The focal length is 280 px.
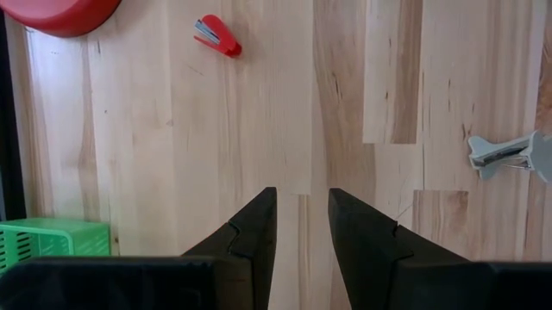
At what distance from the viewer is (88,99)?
0.935ft

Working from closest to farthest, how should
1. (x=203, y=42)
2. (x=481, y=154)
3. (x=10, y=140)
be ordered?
(x=481, y=154) → (x=203, y=42) → (x=10, y=140)

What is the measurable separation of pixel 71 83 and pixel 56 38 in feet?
0.16

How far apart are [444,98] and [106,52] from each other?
1.044ft

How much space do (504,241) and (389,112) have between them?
0.15 metres

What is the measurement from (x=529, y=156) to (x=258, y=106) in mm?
205

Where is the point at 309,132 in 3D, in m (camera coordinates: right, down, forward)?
(0.028, -0.023, 0.252)

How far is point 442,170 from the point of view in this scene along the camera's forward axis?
23.7 cm

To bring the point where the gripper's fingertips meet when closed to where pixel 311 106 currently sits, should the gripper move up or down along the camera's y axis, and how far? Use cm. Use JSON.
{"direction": "up", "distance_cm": 6.5}

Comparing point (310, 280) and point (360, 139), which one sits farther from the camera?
point (310, 280)

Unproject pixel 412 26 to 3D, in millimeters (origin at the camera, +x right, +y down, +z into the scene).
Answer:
(111, -109, 229)

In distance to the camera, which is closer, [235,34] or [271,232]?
[271,232]

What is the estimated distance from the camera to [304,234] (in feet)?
0.86

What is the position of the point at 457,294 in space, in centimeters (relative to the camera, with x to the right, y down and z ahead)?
(2.7, 2.0, 4.1)

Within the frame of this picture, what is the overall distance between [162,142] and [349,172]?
183 mm

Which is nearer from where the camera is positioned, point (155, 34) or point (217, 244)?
point (217, 244)

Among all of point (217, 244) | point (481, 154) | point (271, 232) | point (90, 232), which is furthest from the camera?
point (90, 232)

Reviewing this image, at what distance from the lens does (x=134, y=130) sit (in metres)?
0.28

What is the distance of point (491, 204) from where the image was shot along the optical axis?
233mm

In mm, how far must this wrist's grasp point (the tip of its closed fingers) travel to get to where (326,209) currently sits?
154

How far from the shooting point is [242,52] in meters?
0.25

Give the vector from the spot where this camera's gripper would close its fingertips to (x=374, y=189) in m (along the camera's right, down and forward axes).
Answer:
(0.076, 0.009, 0.138)

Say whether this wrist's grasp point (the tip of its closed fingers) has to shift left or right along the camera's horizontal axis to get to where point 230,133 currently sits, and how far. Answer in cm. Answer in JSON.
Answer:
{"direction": "left", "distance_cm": 5.5}

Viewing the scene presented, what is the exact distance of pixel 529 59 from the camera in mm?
217

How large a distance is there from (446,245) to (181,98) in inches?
10.90

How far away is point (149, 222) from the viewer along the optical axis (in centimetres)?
28.8

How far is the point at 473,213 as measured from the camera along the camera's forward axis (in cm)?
23.6
